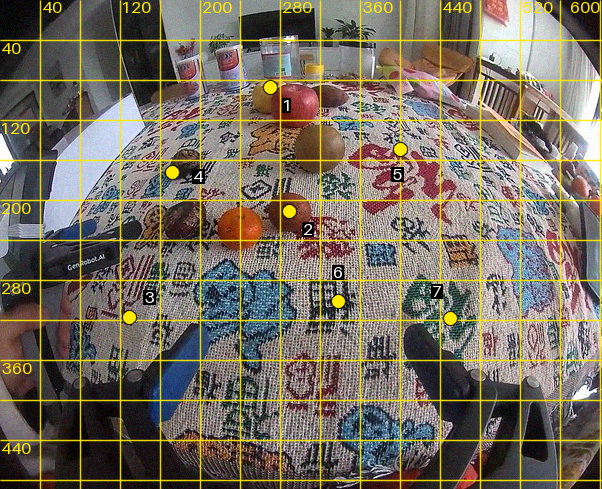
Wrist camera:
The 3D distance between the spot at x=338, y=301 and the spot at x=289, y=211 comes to 7.0 cm.
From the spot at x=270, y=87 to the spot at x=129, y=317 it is 34.8 cm.
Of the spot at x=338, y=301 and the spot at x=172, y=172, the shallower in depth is the spot at x=338, y=301.
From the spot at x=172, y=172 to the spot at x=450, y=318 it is 30.4 cm.
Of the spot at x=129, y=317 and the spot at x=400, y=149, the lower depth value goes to the spot at x=129, y=317.
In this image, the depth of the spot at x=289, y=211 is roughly 16.0 cm.
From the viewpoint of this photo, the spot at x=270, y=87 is 27.8 cm away.
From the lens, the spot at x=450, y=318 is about 13.4 cm away.
